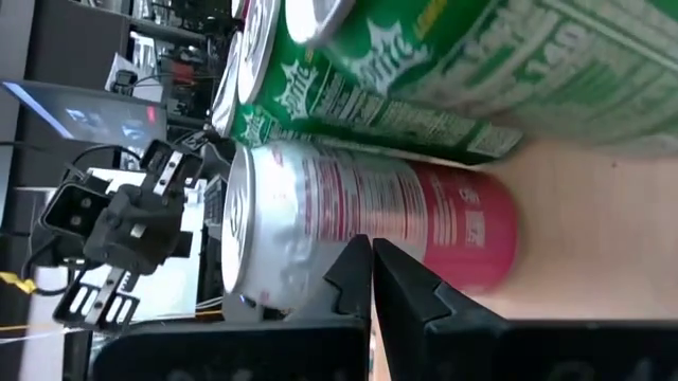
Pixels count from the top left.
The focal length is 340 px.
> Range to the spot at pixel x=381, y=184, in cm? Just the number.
13.0
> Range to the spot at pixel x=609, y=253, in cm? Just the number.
12.2
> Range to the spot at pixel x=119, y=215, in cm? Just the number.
30.6
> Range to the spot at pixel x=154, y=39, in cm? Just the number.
328.5
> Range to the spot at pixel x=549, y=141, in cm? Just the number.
14.5
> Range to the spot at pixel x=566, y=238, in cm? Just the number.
13.6
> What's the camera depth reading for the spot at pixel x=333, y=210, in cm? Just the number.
12.0
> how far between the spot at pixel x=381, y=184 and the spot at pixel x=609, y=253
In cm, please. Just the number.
8.5
